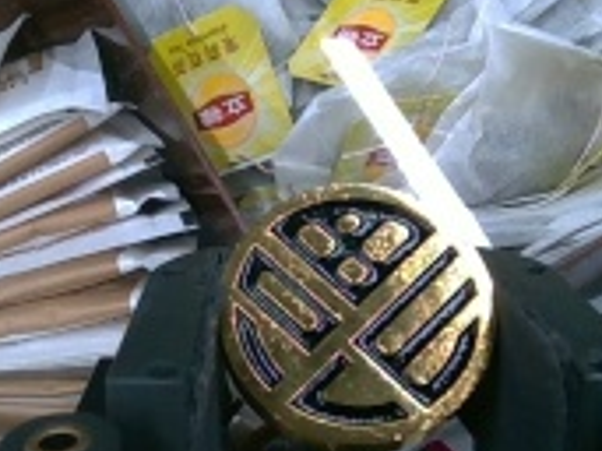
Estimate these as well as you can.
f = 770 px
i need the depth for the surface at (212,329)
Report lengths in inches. 3.4 inches
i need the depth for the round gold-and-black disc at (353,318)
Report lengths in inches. 3.5 inches
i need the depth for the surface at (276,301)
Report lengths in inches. 3.6 inches
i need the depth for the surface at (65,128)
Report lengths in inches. 6.0 inches
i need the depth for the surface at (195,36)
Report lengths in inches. 6.5 inches
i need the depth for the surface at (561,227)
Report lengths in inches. 5.2 inches
